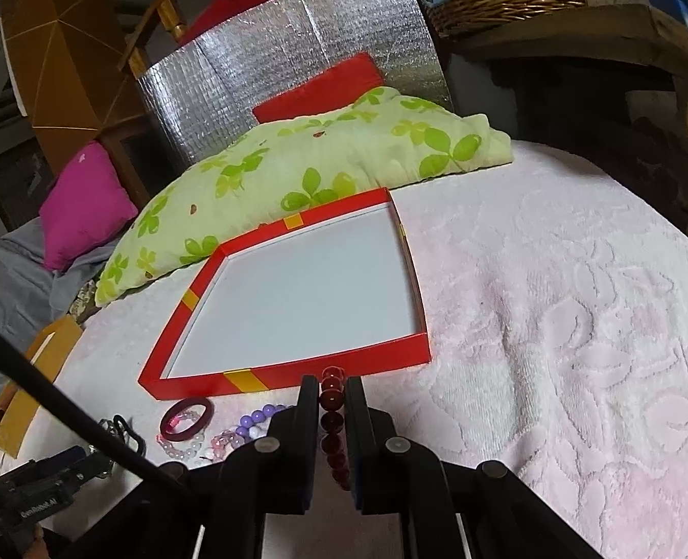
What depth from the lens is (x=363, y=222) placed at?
401 mm

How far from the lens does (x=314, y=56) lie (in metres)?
0.815

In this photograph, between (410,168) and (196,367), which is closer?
(196,367)

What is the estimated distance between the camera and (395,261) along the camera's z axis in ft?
1.014

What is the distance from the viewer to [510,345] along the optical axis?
194mm

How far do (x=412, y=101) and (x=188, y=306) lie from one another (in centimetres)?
59.0

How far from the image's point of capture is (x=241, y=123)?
0.969 metres

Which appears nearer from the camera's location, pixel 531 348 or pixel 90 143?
pixel 531 348

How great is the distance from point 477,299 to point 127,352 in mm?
455

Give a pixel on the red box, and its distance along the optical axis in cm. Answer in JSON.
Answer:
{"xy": [291, 371], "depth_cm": 21.4}

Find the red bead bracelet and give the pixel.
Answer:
[334,423]

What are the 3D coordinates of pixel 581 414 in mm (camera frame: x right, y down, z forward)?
(143, 76, 134)

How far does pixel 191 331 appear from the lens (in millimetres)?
337

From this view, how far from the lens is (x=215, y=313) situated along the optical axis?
1.148ft

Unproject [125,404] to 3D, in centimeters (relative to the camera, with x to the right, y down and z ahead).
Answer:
(-25.2, 14.1, 27.9)

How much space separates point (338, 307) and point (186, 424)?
0.176m

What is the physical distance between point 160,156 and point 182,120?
17.0 centimetres

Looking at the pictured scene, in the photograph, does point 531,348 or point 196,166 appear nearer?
point 531,348

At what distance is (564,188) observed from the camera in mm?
337
